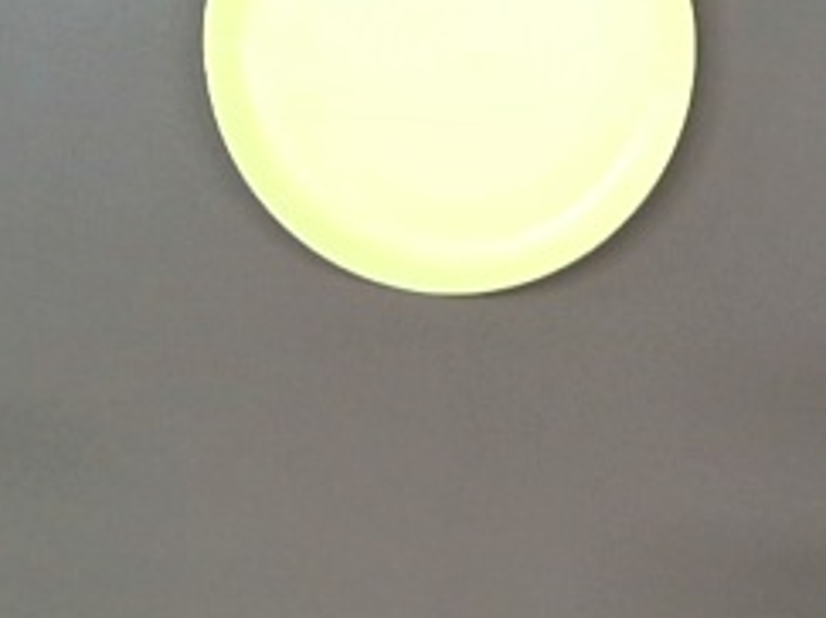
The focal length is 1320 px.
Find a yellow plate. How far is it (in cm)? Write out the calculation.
Position in the image: (453, 42)
Endpoints: (202, 44), (695, 44)
Size in pixels = 695 - 202 = 493 px
Real size: about 18.8 cm
Distance = focal length * real size / size in pixels = 1320 * 18.8 / 493 = 50.3 cm
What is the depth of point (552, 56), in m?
0.510
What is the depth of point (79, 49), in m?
0.517
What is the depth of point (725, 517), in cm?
54.7
